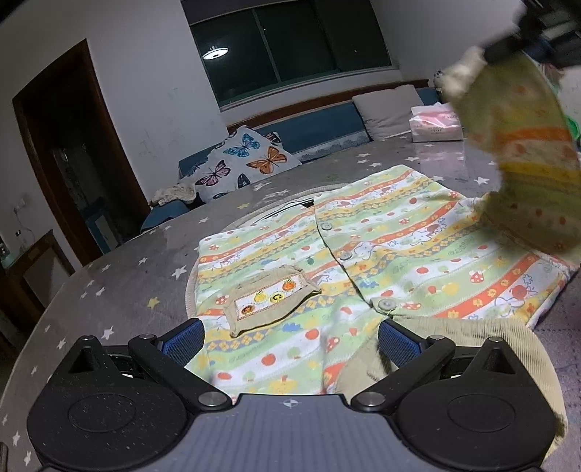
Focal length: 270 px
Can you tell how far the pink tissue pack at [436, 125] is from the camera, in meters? Approximately 0.495 meters
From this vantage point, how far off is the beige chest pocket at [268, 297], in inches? Approximately 9.3 inches
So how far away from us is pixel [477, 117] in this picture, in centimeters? Approximately 16.4 centimeters
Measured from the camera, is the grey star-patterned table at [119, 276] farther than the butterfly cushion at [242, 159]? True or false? False
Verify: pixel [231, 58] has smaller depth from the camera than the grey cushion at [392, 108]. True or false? False
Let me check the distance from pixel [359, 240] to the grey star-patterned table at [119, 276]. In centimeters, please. Approximately 40.2 centimeters
